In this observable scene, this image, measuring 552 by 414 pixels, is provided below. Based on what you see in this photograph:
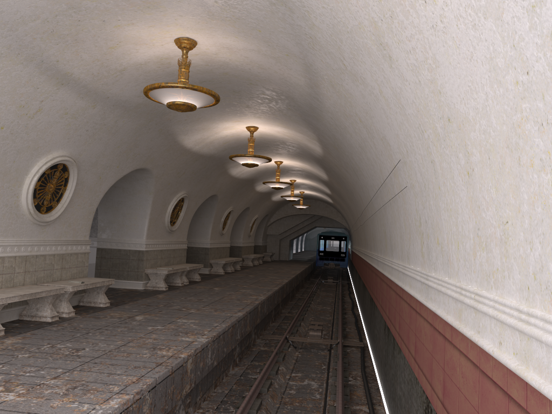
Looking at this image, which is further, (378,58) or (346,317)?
(346,317)

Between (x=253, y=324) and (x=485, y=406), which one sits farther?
(x=253, y=324)

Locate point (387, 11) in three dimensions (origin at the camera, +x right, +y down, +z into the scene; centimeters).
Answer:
(65, -113, 276)

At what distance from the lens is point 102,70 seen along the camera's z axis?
675 cm

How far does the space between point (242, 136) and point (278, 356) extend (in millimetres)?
5461

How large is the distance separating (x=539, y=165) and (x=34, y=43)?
5.71 meters

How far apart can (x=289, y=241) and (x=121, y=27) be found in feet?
89.6

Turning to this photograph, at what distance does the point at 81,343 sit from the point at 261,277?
11670mm

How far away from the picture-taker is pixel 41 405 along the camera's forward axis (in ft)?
12.6

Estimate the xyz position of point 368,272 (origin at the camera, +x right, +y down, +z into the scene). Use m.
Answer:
(2.27, 1.61, 11.76)

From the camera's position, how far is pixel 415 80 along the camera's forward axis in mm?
2891

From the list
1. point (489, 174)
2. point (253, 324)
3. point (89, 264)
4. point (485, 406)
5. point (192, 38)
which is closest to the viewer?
point (489, 174)

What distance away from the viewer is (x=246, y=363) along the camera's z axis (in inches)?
367

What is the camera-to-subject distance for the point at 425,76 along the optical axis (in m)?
2.69

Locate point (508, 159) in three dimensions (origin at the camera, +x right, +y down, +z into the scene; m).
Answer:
(0.89, -0.18, 1.84)

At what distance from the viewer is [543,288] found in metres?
1.61

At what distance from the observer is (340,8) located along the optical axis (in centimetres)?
348

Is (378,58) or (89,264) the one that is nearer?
(378,58)

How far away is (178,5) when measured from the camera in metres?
5.39

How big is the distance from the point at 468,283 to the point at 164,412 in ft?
12.1

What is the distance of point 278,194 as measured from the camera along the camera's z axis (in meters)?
25.1

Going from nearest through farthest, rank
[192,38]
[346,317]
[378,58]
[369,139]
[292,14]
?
[378,58], [292,14], [369,139], [192,38], [346,317]

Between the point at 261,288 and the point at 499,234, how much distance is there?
1197 cm
